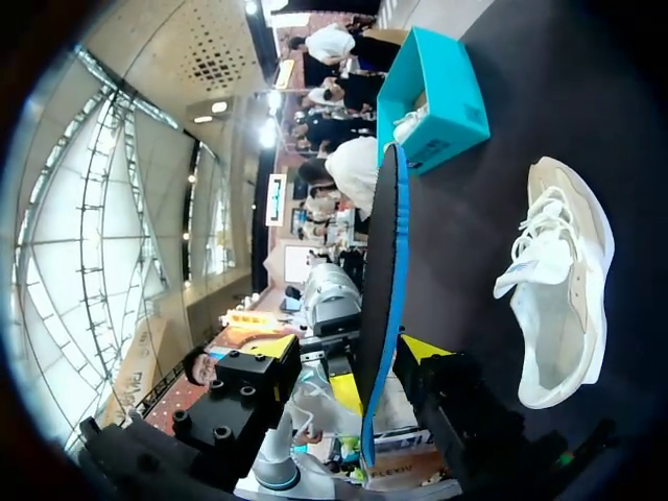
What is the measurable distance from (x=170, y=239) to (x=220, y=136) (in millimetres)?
3044

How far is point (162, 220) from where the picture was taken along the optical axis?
3671 millimetres

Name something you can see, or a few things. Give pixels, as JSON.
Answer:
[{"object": "insole", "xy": [384, 260]}]

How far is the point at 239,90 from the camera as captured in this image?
4018mm

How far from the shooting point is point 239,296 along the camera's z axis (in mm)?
6227

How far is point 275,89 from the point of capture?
13.921 feet

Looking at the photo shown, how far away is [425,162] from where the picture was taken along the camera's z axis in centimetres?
52.3

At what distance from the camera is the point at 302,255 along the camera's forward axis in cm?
574.6

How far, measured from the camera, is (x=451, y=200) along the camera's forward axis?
482 mm

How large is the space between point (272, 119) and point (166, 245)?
4.284m

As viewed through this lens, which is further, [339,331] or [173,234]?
[173,234]

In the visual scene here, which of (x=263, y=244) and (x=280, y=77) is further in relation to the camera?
(x=263, y=244)

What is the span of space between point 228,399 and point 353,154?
1.209 metres

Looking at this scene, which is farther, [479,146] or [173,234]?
[173,234]

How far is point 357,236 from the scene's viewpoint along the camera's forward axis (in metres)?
2.674

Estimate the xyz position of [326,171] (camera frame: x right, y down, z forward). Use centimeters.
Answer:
(-13.1, -49.7, 121.5)

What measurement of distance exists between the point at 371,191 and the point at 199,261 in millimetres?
5726

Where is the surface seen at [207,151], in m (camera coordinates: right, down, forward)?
(-3.853, -2.857, 4.584)
